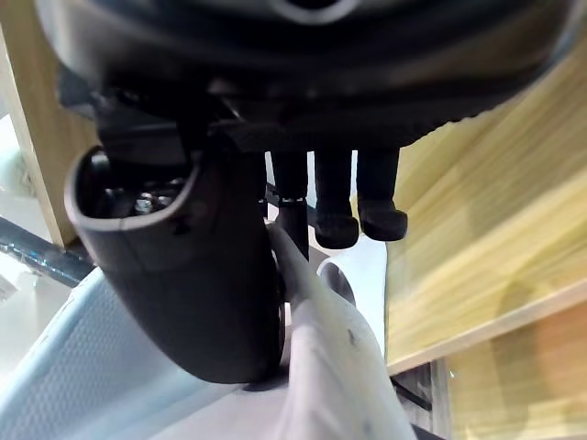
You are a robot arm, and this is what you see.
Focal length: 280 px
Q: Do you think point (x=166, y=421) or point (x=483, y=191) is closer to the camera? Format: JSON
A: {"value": "point (x=166, y=421)"}
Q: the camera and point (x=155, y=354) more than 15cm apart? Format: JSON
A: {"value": false}
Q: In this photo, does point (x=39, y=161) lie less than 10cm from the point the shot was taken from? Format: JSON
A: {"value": false}
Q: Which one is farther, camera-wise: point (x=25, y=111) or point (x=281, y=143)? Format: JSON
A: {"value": "point (x=25, y=111)"}
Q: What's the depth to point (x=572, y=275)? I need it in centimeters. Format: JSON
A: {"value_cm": 15.9}
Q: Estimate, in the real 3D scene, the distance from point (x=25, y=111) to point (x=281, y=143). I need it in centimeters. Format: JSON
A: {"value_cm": 22.9}
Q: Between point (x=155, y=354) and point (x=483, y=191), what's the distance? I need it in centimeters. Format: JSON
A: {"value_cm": 30.7}
